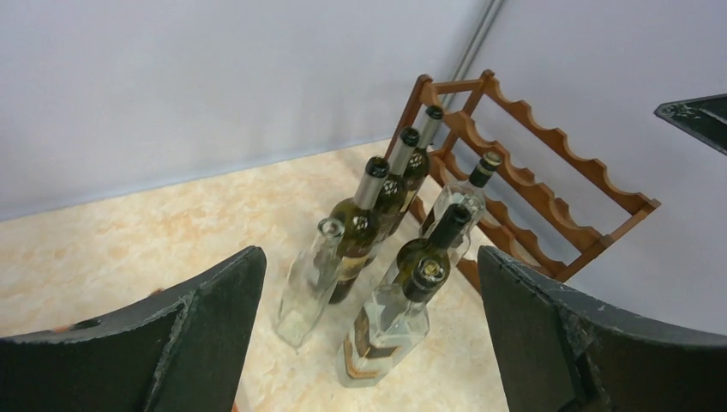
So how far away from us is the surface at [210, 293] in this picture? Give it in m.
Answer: The distance from the camera to the surface at [210, 293] comes out to 0.099 metres.
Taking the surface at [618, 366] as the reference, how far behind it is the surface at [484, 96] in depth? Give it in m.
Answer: Along the optical axis, the surface at [484, 96] is offset behind the surface at [618, 366] by 0.895 metres.
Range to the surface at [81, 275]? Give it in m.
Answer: The camera is separated from the surface at [81, 275] by 0.538 metres.
